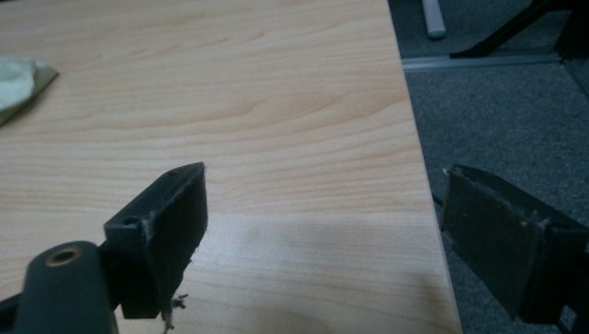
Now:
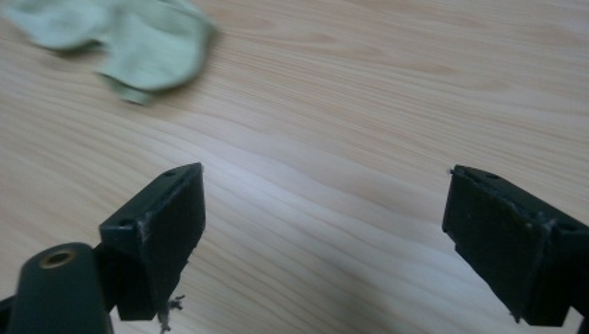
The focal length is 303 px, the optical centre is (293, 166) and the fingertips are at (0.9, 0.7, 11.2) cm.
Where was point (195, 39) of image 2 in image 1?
[27, 76]
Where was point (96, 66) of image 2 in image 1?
out of view
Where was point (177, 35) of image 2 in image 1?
[13, 79]
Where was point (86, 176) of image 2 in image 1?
out of view
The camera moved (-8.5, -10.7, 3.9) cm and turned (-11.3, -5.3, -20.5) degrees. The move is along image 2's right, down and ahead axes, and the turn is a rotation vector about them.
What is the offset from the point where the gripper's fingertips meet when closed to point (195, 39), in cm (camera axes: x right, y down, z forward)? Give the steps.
Match in image 1: (27, 76)
Lens distortion: small
Corrected for the turn = (27, 76) rotated by (11.3, 5.3, 20.5) degrees = (106, -73)
Shift in y = -73 − 39 = -112 px
Pixels from centre = -73 − 166 = -239 px
Depth = (focal length × move down − pixels from centre × move ahead) ÷ shift = (303 × (-10.7) − (-239) × 3.9) ÷ (-112) = (-3242.1 − (-932.1)) ÷ (-112) = -2310 ÷ (-112) = 20.6 cm
Right of the camera ≈ -6.8 cm
Down from the camera ≈ -8.7 cm
From the fingertips = (right, down, depth) − fingertips = (-6.8, -8.7, 20.6) − (0.9, 0.7, 11.2) = (-7.7, -9.4, 9.4) cm
Would closing now pinch that exact spot? no
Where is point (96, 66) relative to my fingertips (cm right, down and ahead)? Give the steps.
Match in image 1: out of view, so can't triangulate
Depth by eye ≈ 21.7 cm
Right of the camera ≈ -14.3 cm
Down from the camera ≈ -7.3 cm
From the fingertips = (right, down, depth) − fingertips = (-14.3, -7.3, 21.7) − (0.9, 0.7, 11.2) = (-15.2, -8.0, 10.5) cm
Would closing now pinch that exact spot? no
